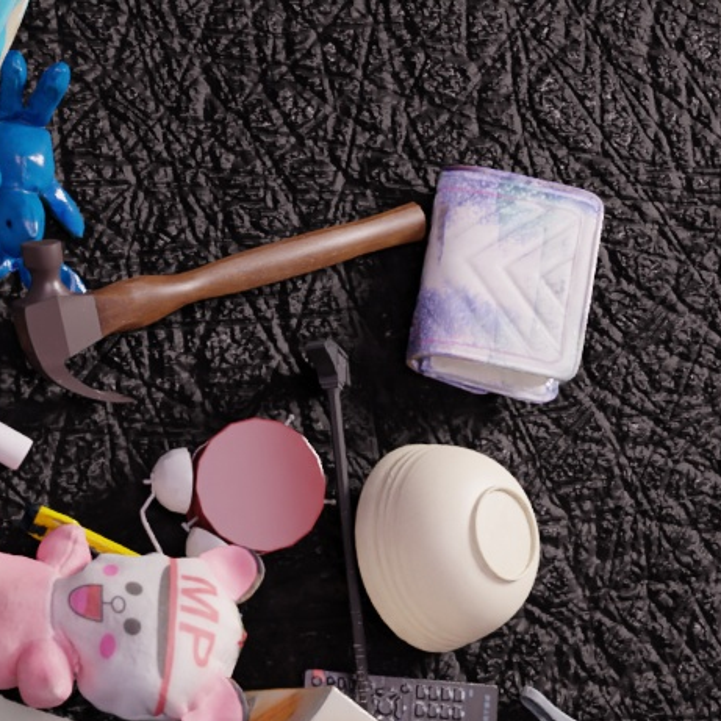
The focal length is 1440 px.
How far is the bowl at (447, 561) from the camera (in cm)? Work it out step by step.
Edges: (446, 445), (446, 653)
True size parallel to the image plane ≈ 14.6 cm
Apparent size = 653 − 445 = 208 px
Depth = focal length × true size / apparent size = 1440 × 14.6 / 208 = 101.1 cm
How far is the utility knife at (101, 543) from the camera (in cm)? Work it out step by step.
Edges: (29, 513), (261, 583)
True size parallel to the image plane ≈ 16.3 cm
Apparent size = √((261 − 29)² + (583 − 513)²) = 242 px
Depth = focal length × true size / apparent size = 1440 × 16.3 / 242 = 97.0 cm
